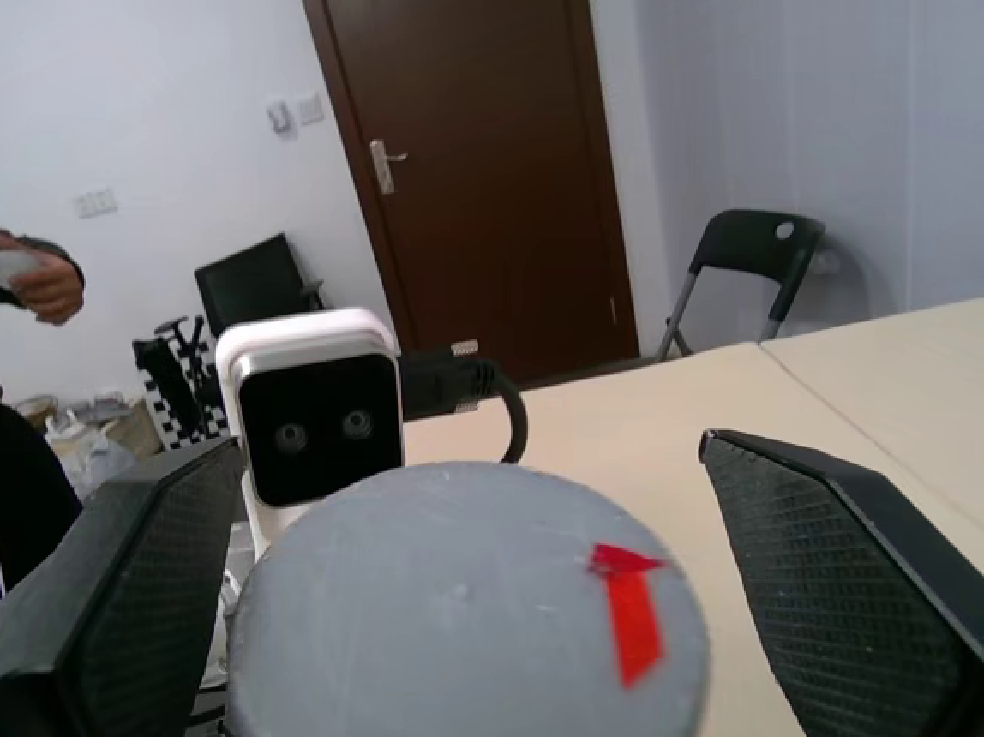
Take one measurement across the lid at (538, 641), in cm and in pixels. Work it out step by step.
Physical size: about 5.2 cm
Endpoints: (232, 641), (708, 641)
Size in pixels = 708 - 232 = 476 px
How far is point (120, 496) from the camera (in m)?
0.07
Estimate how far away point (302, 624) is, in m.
0.07
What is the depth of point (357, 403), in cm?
17.2
